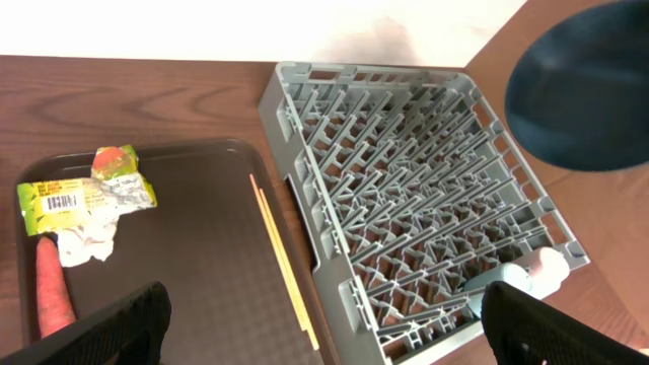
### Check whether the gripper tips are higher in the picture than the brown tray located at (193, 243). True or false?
false

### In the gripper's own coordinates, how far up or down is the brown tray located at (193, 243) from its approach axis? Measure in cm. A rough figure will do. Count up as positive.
-19

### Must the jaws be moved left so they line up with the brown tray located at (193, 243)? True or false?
true

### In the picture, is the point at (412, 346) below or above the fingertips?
below

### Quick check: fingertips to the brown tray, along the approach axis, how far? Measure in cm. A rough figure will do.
28

